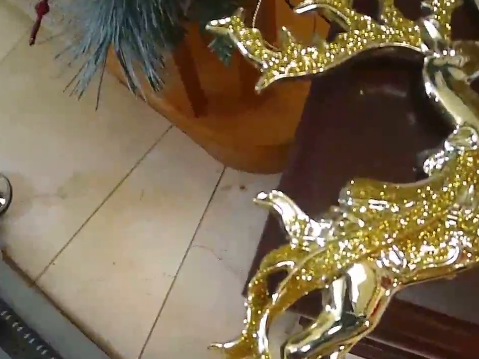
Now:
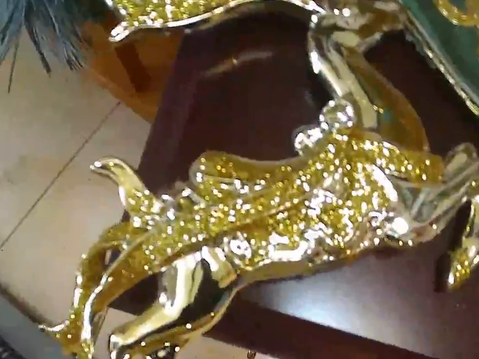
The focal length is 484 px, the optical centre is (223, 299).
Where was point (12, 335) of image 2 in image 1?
[61, 346]
